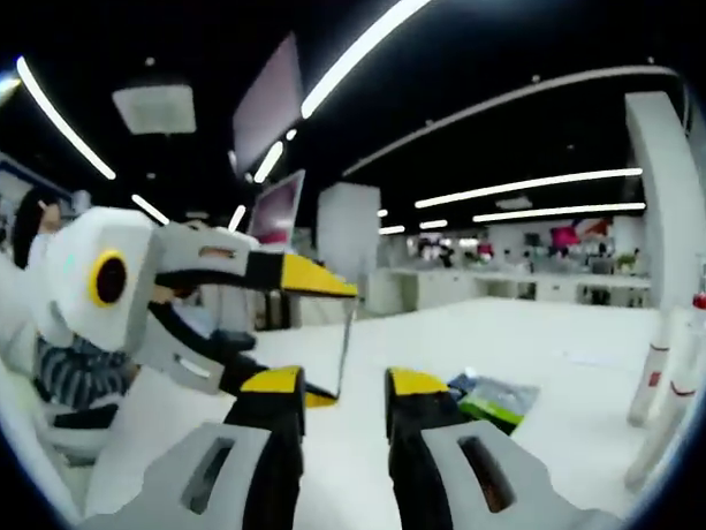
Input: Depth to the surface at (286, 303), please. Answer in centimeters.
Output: 86.2 centimeters.
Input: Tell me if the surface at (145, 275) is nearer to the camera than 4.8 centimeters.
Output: No.
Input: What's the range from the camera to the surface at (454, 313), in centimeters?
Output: 67.1 centimeters.
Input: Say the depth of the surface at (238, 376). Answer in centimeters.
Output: 11.6 centimeters.
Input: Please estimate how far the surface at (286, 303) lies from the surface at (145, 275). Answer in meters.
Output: 0.786 meters.
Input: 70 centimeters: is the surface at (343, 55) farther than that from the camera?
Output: Yes.
